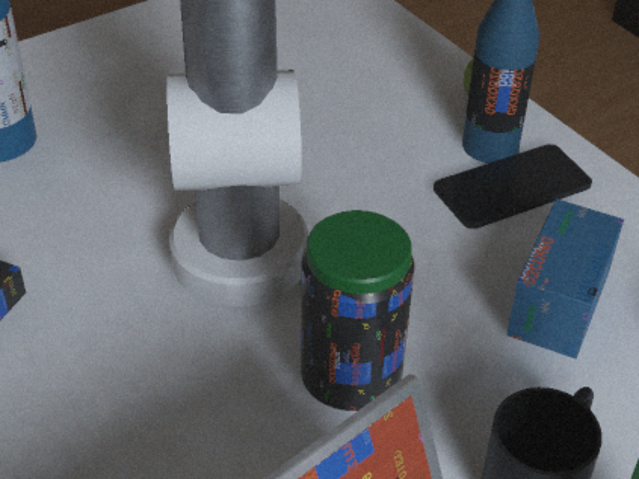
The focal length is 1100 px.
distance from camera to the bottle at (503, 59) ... 103.5 centimetres.
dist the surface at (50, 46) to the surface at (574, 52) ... 164.4 centimetres.
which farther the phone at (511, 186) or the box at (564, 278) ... The phone.
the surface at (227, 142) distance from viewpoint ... 86.3 centimetres.
